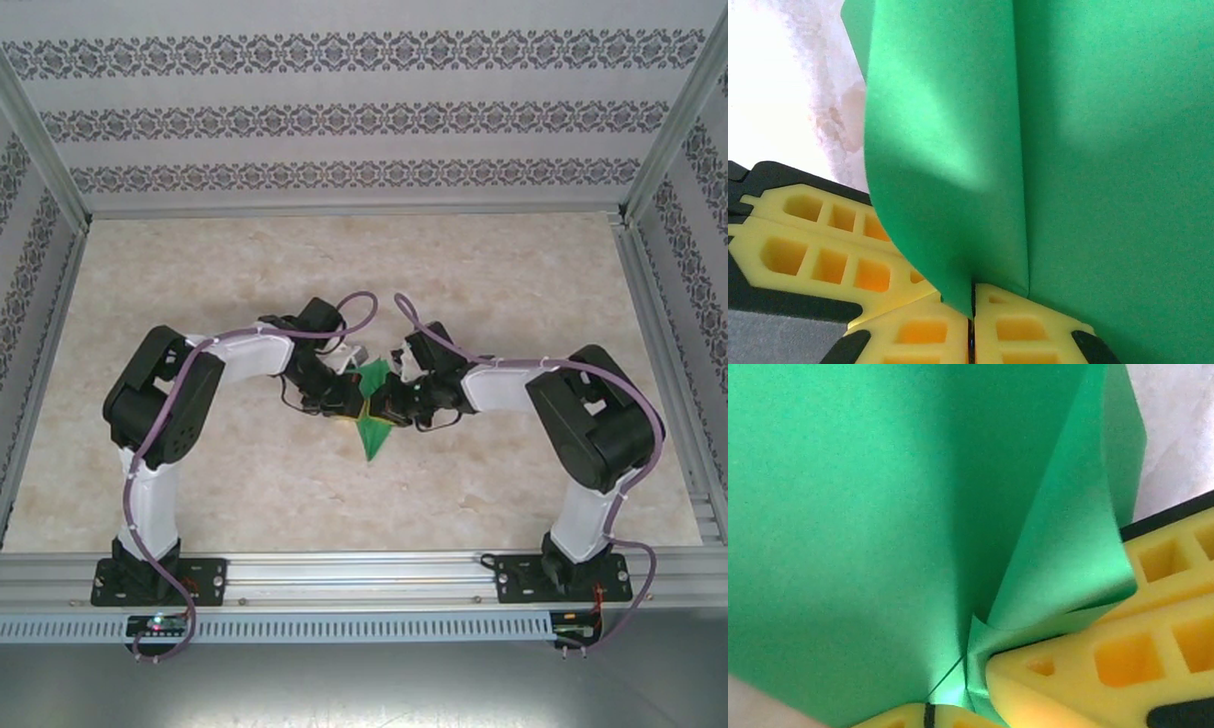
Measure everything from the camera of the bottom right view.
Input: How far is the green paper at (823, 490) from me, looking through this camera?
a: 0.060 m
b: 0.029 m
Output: a: 0.060 m
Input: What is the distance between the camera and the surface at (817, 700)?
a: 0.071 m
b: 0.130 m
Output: a: 0.071 m
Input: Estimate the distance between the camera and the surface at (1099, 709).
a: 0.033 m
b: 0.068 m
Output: b: 0.068 m
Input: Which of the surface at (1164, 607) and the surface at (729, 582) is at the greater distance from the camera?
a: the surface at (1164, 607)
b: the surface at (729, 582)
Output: a: the surface at (1164, 607)
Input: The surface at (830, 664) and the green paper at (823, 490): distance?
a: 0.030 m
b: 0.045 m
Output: a: 0.030 m
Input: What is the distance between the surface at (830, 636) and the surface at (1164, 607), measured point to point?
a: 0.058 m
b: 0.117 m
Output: a: 0.058 m
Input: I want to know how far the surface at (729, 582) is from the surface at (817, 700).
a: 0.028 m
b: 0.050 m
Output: a: 0.028 m
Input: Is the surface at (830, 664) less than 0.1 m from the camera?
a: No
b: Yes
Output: b: Yes
